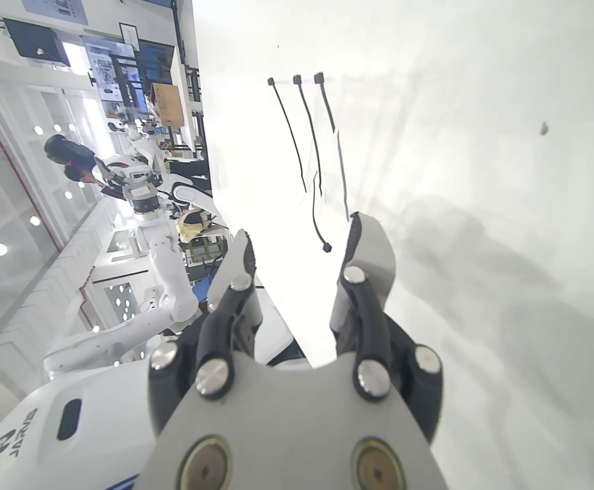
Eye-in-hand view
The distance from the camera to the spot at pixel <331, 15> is 6.0 in.
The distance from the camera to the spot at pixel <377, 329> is 2.7 in.
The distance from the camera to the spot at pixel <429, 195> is 4.5 in.
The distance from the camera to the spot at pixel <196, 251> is 180.9 in.
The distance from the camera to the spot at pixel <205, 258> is 180.6 in.
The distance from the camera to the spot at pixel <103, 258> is 208.8 in.
